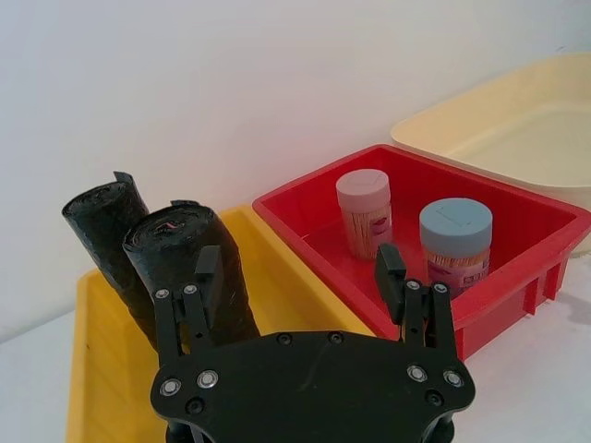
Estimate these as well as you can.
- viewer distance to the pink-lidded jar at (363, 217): 36 cm
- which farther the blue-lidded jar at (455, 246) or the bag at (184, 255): the blue-lidded jar
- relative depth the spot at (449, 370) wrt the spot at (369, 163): -35 cm
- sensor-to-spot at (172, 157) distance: 40 cm
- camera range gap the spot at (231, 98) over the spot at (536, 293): 13 cm
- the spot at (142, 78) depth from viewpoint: 36 cm
